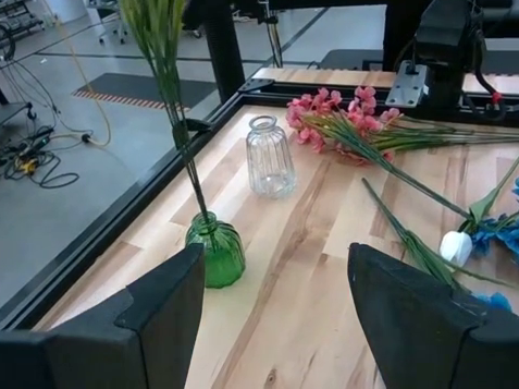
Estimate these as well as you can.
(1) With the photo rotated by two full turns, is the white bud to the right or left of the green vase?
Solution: right
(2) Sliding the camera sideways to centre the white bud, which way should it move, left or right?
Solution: right
